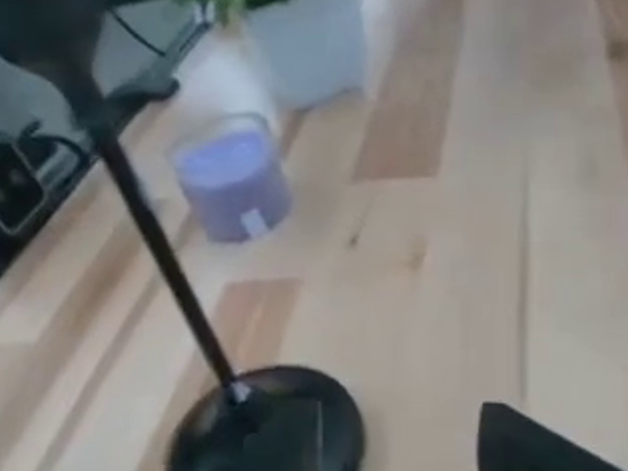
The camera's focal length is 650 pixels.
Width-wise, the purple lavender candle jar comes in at 2 in.
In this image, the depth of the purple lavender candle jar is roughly 12 in.
